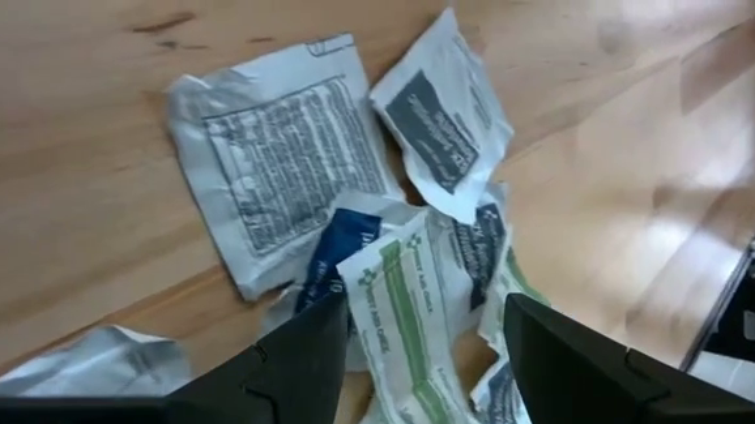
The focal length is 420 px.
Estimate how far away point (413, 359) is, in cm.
12.8
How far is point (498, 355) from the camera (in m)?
0.161
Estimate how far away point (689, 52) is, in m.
0.289
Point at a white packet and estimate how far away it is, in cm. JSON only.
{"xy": [274, 129], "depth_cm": 9.8}
